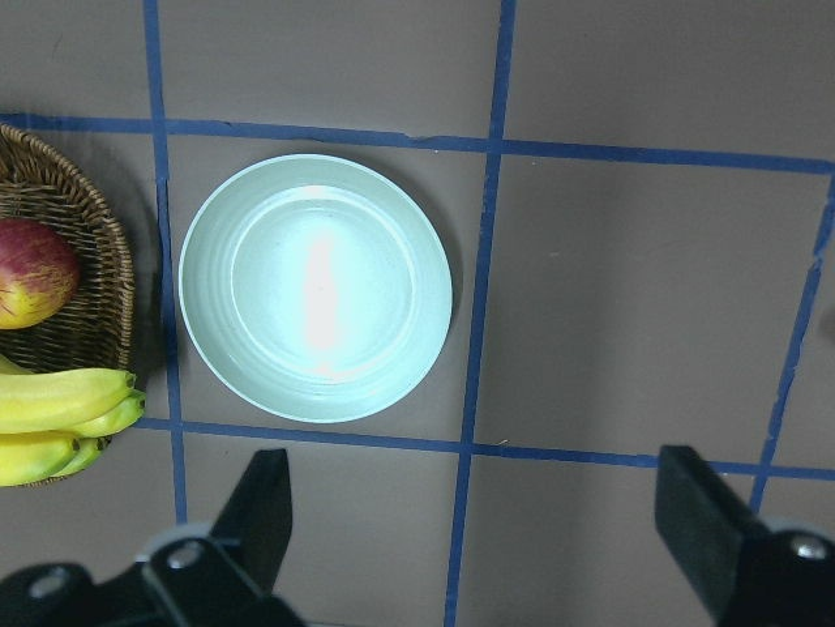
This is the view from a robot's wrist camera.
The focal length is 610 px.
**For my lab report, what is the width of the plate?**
The plate: about 19.5 cm.

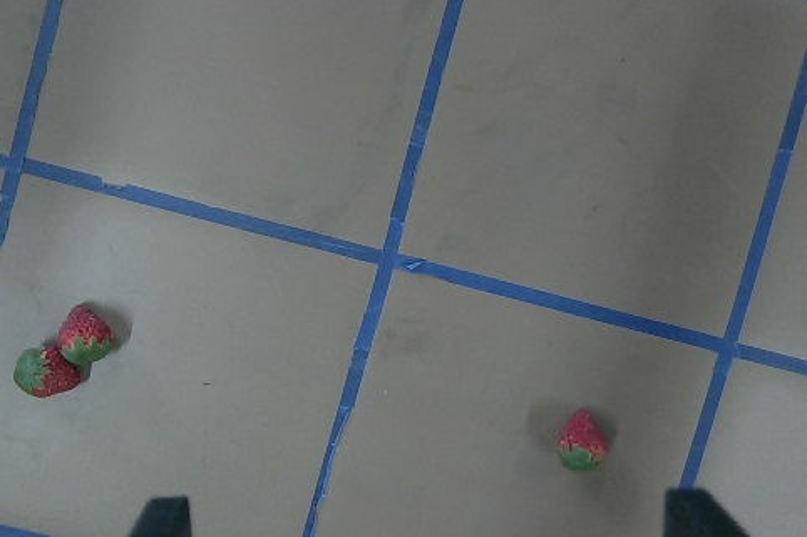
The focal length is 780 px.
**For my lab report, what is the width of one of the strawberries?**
The strawberries: about 3.3 cm.

